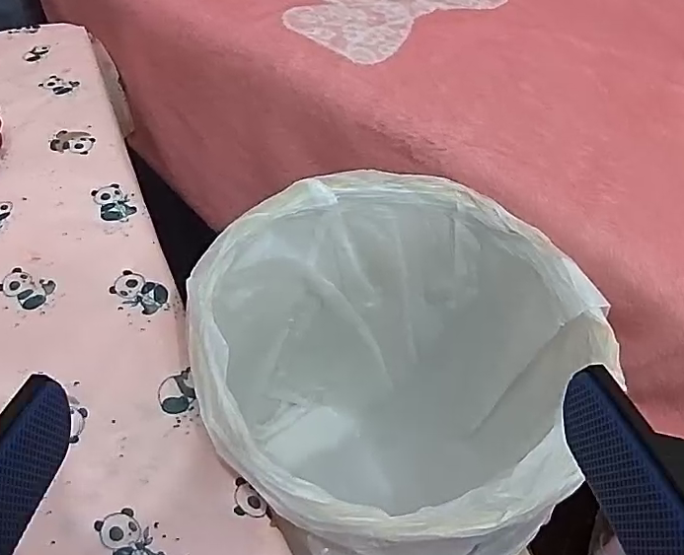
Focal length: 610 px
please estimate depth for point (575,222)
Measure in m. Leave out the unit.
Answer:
0.383
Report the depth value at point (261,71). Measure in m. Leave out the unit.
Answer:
0.476
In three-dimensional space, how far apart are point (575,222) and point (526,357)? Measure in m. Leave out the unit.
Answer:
0.100
